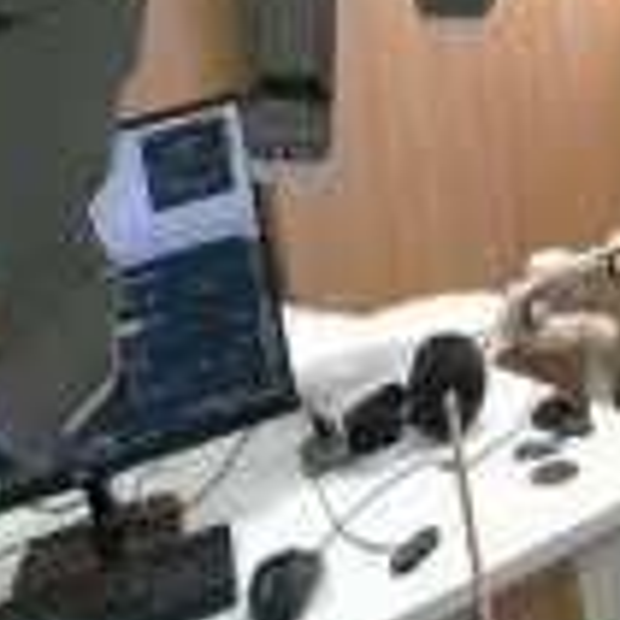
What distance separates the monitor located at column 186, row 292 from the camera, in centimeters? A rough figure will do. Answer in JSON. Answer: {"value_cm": 108}
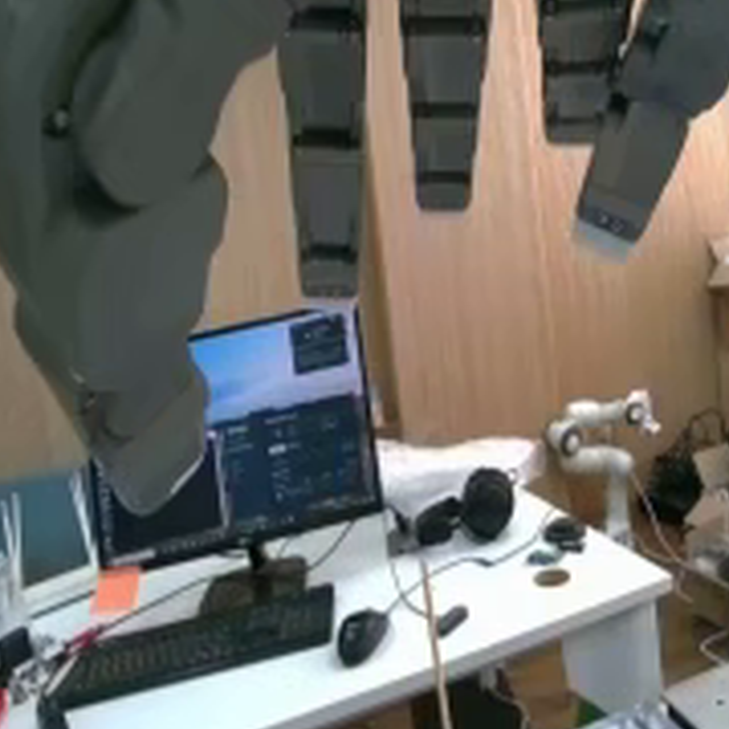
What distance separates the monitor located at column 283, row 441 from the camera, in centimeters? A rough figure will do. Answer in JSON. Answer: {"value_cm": 112}
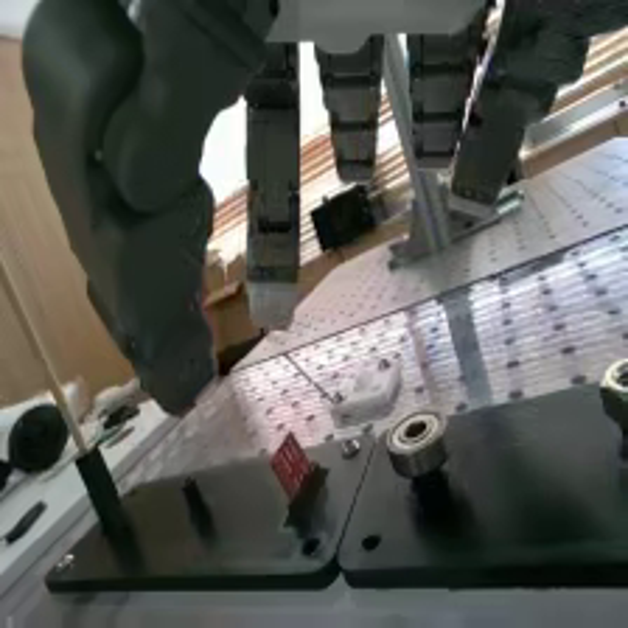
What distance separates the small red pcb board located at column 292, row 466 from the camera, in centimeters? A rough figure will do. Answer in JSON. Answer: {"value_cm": 17}
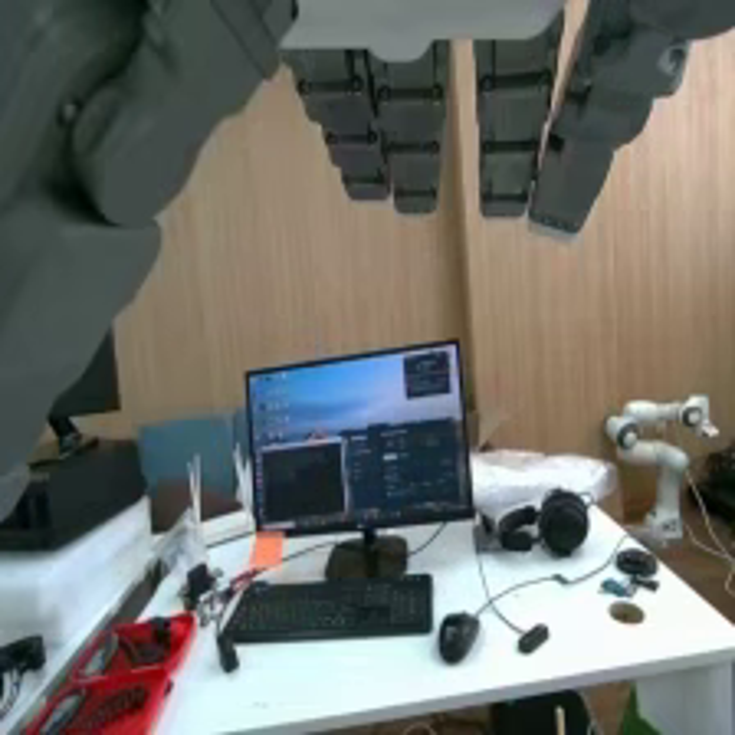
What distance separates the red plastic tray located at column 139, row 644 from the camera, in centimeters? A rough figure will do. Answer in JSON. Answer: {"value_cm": 95}
